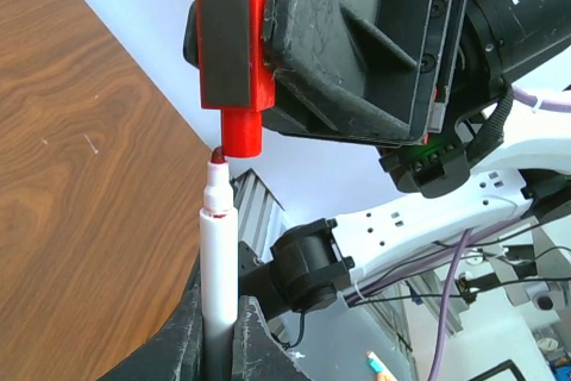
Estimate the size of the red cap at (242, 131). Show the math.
True size ≈ 1.0 cm
Opposite edges: (242, 110), (242, 157)
Size in pixels = 157 − 110 = 47 px
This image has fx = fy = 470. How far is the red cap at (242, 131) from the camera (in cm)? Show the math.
Distance from the camera = focal length × true size ÷ size in pixels = 470 × 1.0 ÷ 47 = 10.0 cm
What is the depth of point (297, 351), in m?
0.63
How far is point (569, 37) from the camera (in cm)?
22.2
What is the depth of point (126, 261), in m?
0.45
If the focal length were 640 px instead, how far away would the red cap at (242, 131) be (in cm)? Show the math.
Distance from the camera = focal length × true size ÷ size in pixels = 640 × 1.0 ÷ 47 = 13.6 cm
